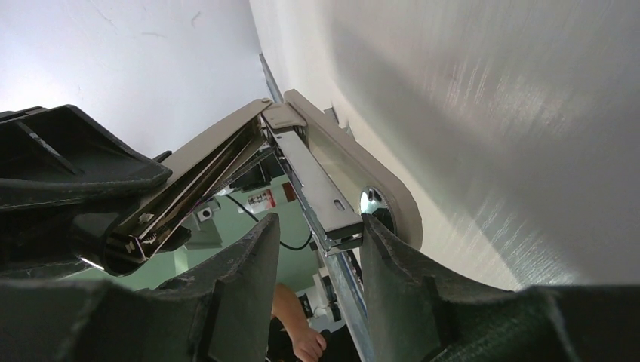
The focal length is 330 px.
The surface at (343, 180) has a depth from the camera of 176 mm.
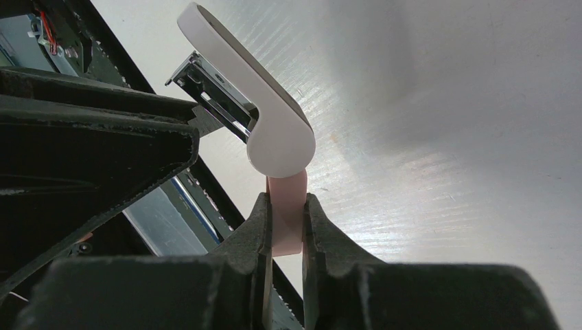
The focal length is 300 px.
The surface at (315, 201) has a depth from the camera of 128 mm.
